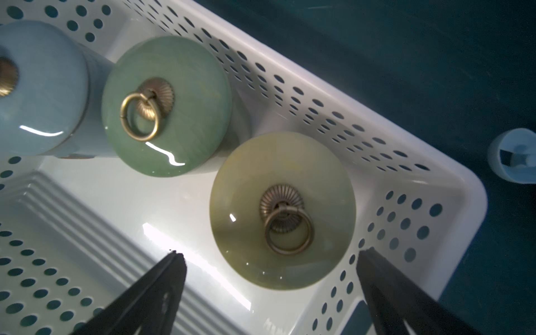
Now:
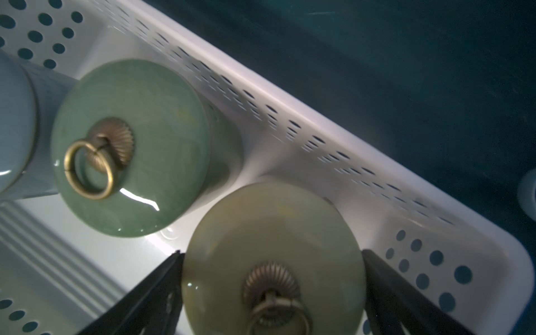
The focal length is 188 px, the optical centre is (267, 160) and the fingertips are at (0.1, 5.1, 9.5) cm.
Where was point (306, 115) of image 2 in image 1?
[309, 80]
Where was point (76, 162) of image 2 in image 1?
[128, 112]
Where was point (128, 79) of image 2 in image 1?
[167, 50]
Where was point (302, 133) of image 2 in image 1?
[304, 100]
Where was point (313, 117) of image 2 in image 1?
[314, 81]
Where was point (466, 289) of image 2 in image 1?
[437, 219]
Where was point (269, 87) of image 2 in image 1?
[279, 58]
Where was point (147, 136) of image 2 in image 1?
[184, 92]
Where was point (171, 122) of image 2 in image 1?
[203, 82]
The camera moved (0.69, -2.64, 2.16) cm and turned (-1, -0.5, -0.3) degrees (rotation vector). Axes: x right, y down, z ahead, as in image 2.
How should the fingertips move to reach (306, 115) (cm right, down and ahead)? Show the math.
Same point in image 1: (309, 80)
Lens distortion: small, but non-square pixels can throw off triangulation
Estimated depth ~ 8.2 cm
Right of the camera ~ 1.7 cm
Down from the camera ~ -1.8 cm
From the fingertips = (right, down, depth) - fingertips = (1.7, -1.8, 8.2) - (0.1, 5.1, 9.5) = (1.6, -6.9, -1.3) cm
If I closed now, would that point be between the fingertips? no
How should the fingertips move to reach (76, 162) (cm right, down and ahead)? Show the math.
Same point in image 1: (128, 112)
Lens distortion: small
Corrected for the turn = (128, 112) rotated by (1, 0.5, 0.3) degrees = (130, 108)
Disparity in x = 130 - 76 = 54 px
Pixels from centre = 130 - 267 = -137 px
Depth = (focal length * move right - pixels from centre * move ahead) / disparity = (188 * 0.69 - (-137) * 2.16) / 54 = (129.72 - (-295.92)) / 54 = 425.64 / 54 = 7.9 cm
Right of the camera = (x - centre x) * depth / focal length = (76 - 267) * 7.9 / 188 = -8.0 cm
Down from the camera = (y - centre y) * depth / focal length = (162 - 160) * 7.9 / 188 = 0.1 cm
From the fingertips = (right, down, depth) - fingertips = (-8.0, 0.1, 7.9) - (0.1, 5.1, 9.5) = (-8.1, -5.0, -1.6) cm
If I closed now, would that point be between the fingertips? no
